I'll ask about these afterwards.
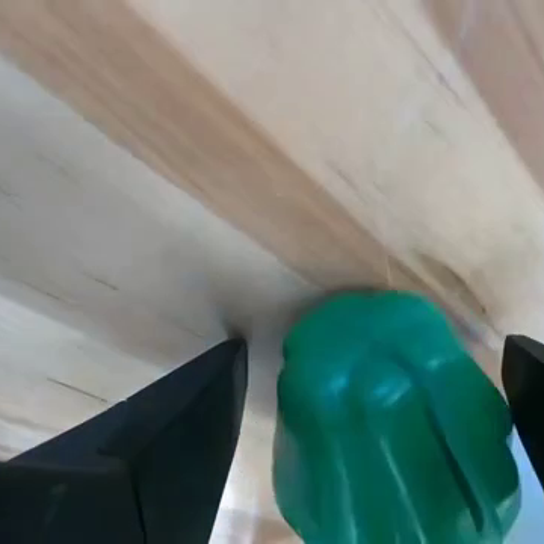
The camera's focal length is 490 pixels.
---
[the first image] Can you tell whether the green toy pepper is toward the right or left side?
right
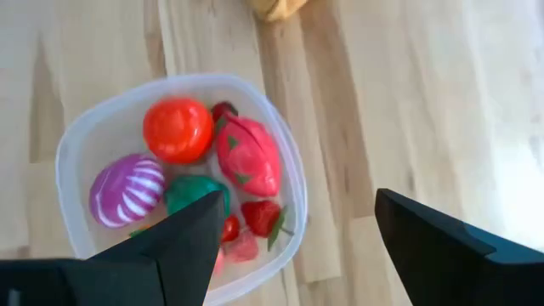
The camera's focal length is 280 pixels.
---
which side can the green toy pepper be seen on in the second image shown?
left
